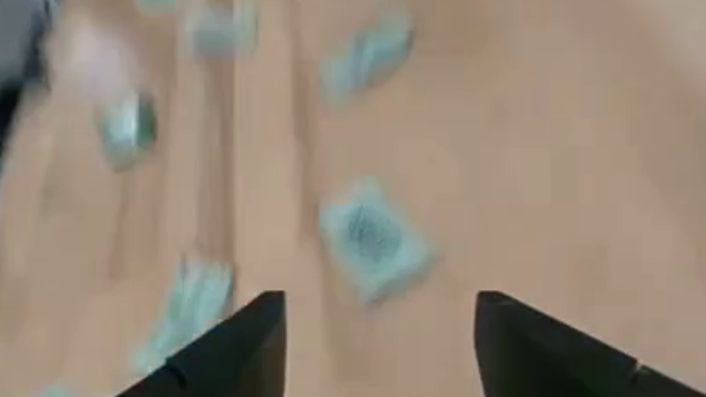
The camera sees the pale green packet located at (378, 246) at a depth of 0.27 m.
